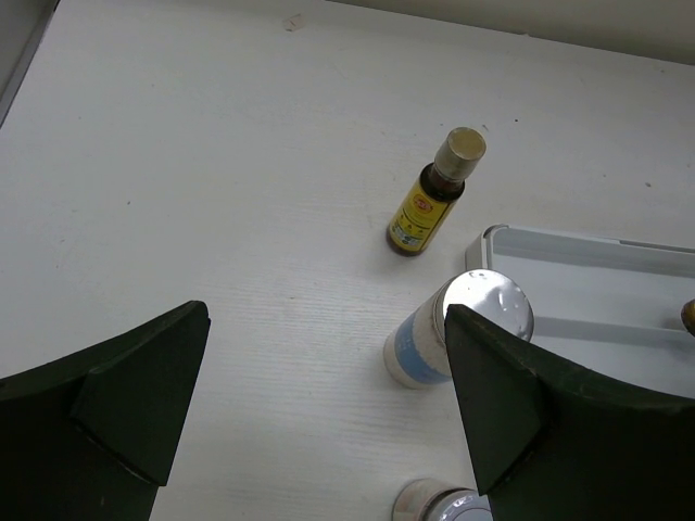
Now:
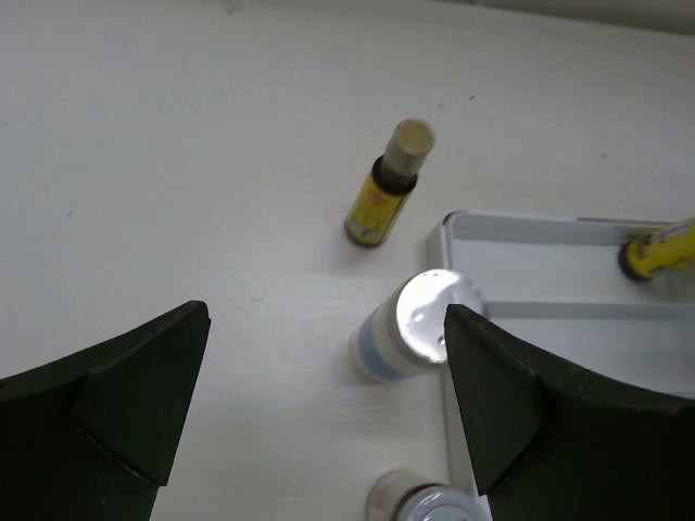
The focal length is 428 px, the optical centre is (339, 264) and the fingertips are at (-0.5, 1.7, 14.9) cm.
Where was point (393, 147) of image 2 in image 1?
[444, 153]
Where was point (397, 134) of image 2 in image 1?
[450, 140]
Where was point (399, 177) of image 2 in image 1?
[447, 183]
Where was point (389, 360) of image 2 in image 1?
[429, 358]
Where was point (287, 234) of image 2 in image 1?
[329, 237]
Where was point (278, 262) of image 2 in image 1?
[319, 262]
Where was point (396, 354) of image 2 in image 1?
[438, 350]
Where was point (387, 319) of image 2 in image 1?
[429, 316]
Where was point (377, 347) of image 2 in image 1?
[416, 345]
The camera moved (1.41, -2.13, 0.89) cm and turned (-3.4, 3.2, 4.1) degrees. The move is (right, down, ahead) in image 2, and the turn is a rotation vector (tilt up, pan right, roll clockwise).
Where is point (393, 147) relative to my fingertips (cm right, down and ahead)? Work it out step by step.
Same point in image 1: (444, 153)
Lens distortion: small
Without the rotation = (444, 153) rotated by (3.4, -3.2, -4.1) degrees = (411, 120)
Disparity in y = 120 − 147 = -27 px
Pixels from centre = 120 − 264 = -144 px
Depth = (focal length × move down − pixels from centre × move ahead) / disparity = (428 × (-2.13) − (-144) × 0.89) / (-27) = (-911.64 − (-128.16)) / (-27) = -783.48 / (-27) = 29.0 cm
Right of the camera = (x − centre x) × depth / focal length = (393 − 339) × 29.0 / 428 = 3.7 cm
Down from the camera = (y − centre y) × depth / focal length = (147 − 264) × 29.0 / 428 = -7.9 cm
From the fingertips = (right, down, depth) − fingertips = (3.7, -7.9, 29.0) − (-0.5, 1.7, 14.9) = (4.2, -9.6, 14.1) cm
Is that point where the fingertips would close? no
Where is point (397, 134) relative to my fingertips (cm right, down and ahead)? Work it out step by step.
Same point in image 1: (450, 140)
Lens distortion: small
Without the rotation = (450, 140) rotated by (3.4, -3.2, -4.1) degrees = (417, 107)
Disparity in y = 107 − 134 = -27 px
Pixels from centre = 107 − 264 = -157 px
Depth = (focal length × move down − pixels from centre × move ahead) / disparity = (428 × (-2.13) − (-157) × 0.89) / (-27) = (-911.64 − (-139.73)) / (-27) = -771.91 / (-27) = 28.6 cm
Right of the camera = (x − centre x) × depth / focal length = (397 − 339) × 28.6 / 428 = 3.9 cm
Down from the camera = (y − centre y) × depth / focal length = (134 − 264) × 28.6 / 428 = -8.7 cm
From the fingertips = (right, down, depth) − fingertips = (3.9, -8.7, 28.6) − (-0.5, 1.7, 14.9) = (4.4, -10.4, 13.7) cm
Is that point where the fingertips would close? no
